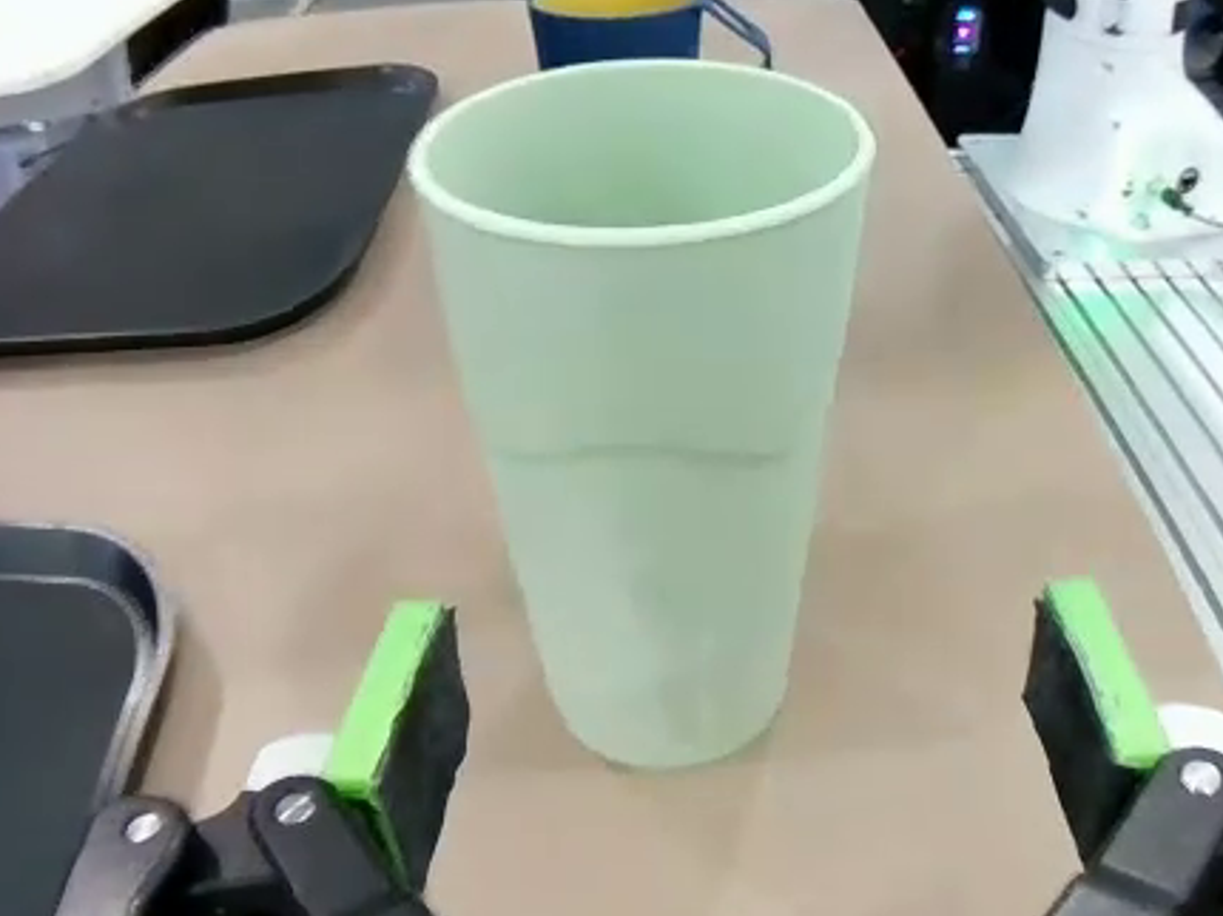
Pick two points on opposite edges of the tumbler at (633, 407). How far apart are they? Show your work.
True size ≈ 7.2 cm
Edge pixels: (461, 378), (823, 439)
Size in the image = √((823 − 461)² + (439 − 378)²) = 367 px
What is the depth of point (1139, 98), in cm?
73.7
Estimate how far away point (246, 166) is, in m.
0.567
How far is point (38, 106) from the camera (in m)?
0.888
